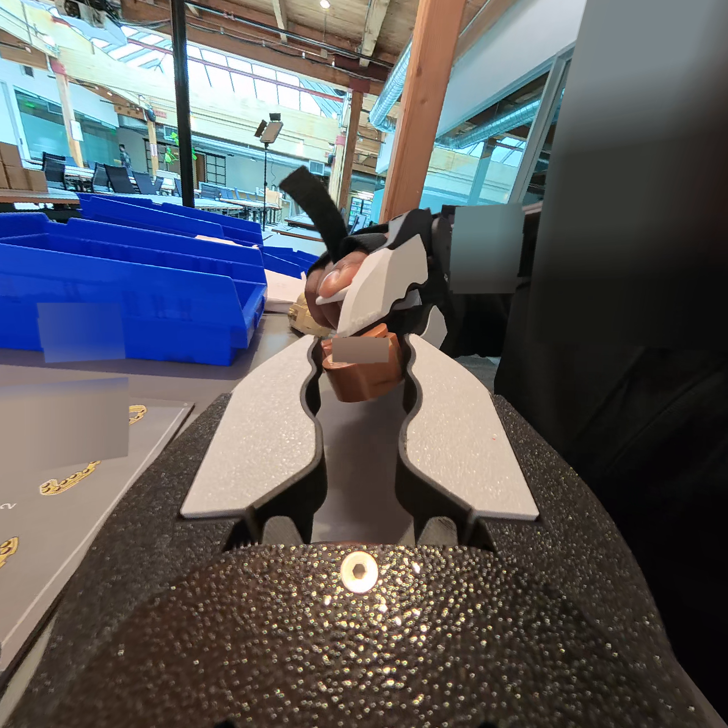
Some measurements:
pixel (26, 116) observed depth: 470.3 centimeters
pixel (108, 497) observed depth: 17.9 centimeters
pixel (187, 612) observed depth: 4.4 centimeters
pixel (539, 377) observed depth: 32.1 centimeters
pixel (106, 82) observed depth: 488.5 centimeters
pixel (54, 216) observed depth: 207.5 centimeters
